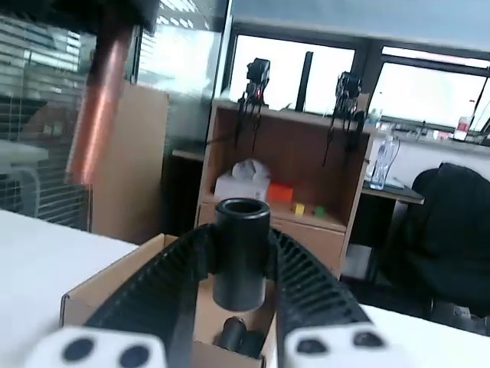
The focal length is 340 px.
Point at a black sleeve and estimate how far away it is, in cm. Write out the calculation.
Pixel: (242, 257)
Edge pixels: (239, 311), (243, 198)
Span in pixels = sqrt((243 - 239)^2 + (311 - 198)^2) = 113 px
True span ≈ 4.4 cm
Depth = focal length * true span / span in pixels = 340 * 4.4 / 113 = 13.2 cm
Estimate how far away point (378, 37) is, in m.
2.61
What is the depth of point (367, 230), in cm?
280.9
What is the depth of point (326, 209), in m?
1.74
